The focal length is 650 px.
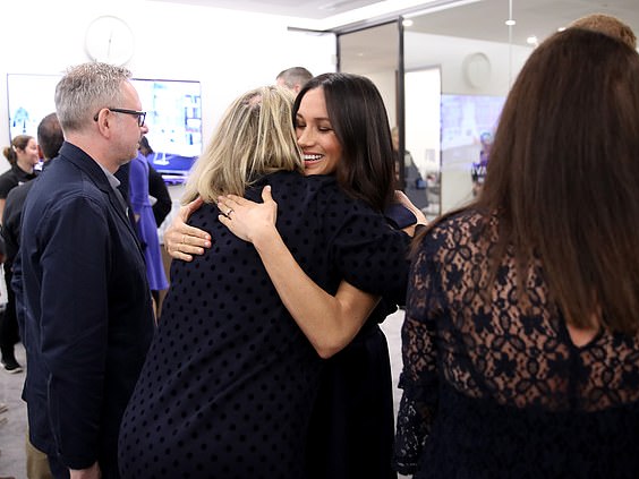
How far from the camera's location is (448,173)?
5326 mm

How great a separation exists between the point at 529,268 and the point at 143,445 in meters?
0.79

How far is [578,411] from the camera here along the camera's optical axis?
0.98 metres

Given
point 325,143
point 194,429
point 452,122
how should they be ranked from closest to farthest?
point 194,429 → point 325,143 → point 452,122

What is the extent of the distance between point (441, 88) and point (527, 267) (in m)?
4.53

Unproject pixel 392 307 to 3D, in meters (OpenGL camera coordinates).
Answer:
(0.18, -0.17, -1.58)

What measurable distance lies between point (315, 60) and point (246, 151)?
5.76 meters

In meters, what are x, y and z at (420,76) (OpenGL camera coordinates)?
(0.86, 1.39, -5.50)

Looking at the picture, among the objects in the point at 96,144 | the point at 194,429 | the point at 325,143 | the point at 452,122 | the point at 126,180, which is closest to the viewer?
the point at 194,429

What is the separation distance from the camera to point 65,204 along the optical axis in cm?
158

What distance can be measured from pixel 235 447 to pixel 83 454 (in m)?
0.59

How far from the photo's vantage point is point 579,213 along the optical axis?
3.14 ft

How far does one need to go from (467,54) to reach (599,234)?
14.2 feet

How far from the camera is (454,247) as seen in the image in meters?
1.03

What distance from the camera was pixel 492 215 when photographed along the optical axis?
101cm

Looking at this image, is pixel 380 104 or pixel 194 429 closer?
pixel 194 429

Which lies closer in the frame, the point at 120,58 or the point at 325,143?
the point at 325,143

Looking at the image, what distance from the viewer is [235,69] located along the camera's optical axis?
21.4 feet

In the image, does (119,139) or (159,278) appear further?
(159,278)

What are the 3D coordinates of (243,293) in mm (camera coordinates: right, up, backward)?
(-151, -107, -1269)

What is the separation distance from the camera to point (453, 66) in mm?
5127

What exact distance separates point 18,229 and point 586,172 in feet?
9.75

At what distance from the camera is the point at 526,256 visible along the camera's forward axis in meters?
0.97
